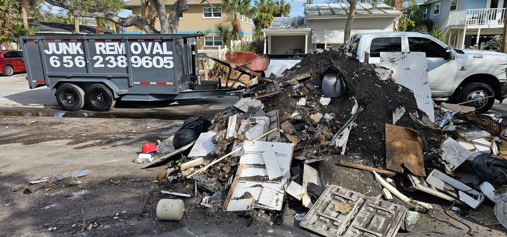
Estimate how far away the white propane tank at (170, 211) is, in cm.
388.5
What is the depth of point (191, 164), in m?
5.133
